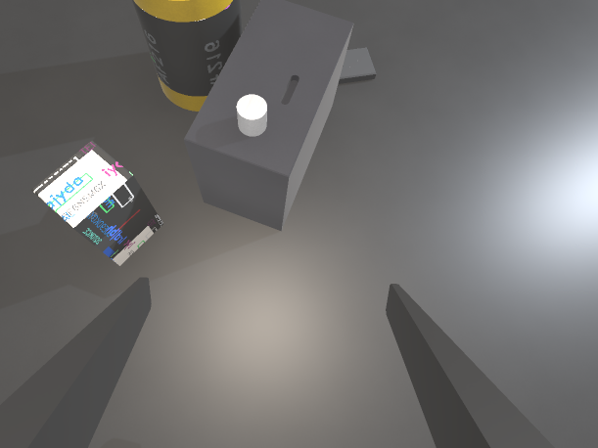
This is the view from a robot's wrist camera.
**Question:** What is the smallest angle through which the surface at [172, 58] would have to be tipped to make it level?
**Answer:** 90 degrees

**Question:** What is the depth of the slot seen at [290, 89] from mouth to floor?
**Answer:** 0.4 centimeters

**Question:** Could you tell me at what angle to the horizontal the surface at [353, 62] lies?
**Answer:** 0 degrees

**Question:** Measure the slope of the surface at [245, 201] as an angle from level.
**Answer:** 90 degrees

